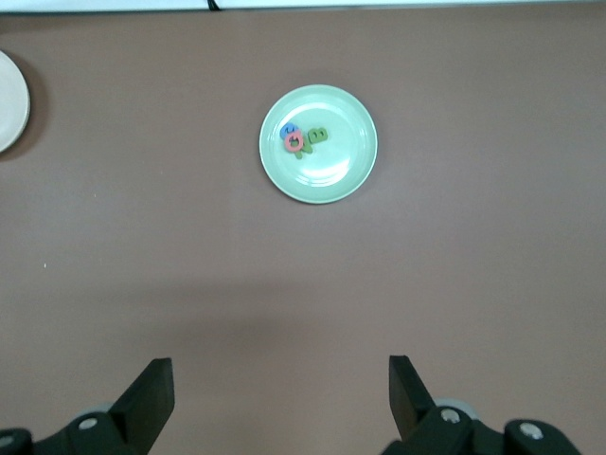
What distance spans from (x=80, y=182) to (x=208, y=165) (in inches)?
9.00

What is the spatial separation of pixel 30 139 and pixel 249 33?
1.408ft

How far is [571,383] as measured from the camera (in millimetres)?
635

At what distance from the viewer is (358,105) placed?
61.6 cm

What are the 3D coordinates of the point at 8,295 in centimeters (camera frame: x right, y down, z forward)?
(-52.4, 11.7, 64.0)

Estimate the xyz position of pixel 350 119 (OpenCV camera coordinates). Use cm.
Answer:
(7.8, -18.7, 62.6)

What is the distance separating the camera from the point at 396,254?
0.637m

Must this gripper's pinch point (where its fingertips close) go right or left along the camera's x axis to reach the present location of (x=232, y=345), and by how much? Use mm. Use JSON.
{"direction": "left", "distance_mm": 116}

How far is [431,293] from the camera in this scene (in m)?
0.637

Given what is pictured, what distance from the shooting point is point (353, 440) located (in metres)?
0.638

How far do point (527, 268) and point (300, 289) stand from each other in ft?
1.309

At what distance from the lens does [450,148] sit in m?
0.637

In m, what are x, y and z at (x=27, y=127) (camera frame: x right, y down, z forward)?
(-0.490, -0.179, 0.641)

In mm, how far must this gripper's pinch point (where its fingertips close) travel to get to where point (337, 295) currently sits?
482

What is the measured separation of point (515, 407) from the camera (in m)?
0.636

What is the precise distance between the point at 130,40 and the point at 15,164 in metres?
0.298

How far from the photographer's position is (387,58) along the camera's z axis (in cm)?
63.8

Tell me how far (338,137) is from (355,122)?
38 mm

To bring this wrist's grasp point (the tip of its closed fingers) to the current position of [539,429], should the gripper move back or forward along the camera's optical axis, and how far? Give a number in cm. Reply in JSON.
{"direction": "back", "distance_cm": 7.0}

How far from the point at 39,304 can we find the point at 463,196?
769 mm

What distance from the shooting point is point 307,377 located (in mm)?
638

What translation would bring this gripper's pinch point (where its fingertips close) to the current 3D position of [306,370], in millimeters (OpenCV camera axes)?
(13, 186, 474)
